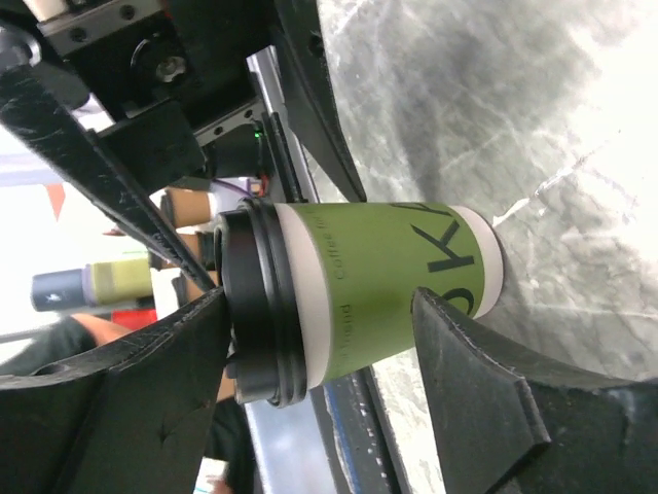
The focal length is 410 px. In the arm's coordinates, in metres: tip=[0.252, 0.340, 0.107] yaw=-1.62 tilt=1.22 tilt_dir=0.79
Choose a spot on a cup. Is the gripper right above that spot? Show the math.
Cup: pixel (321, 278)
Spot straight below the gripper: (431, 278)
Gap right in the picture ≈ 0.006 m (measured in the arm's xy plane; from this camera angle, the point appears left of the landing spot)
Gap up in the picture ≈ 0.008 m
Picture right, in the arm's axes = (cos(yaw), sin(yaw)) = (cos(-1.62), sin(-1.62)) = (-0.049, -0.999)
Picture up, in the arm's axes = (-sin(yaw), cos(yaw)) = (0.999, -0.049)
Move = gap right × picture right + gap up × picture up = 0.006 × (-0.049, -0.999) + 0.008 × (0.999, -0.049) = (0.008, -0.006) m
New position = tip + move = (0.252, 0.340) + (0.008, -0.006) = (0.260, 0.334) m
Length of the move = √(0.008² + (-0.006)²) = 0.010 m
Lined up (within 0.02 m)? 0.010 < 0.02, so yes
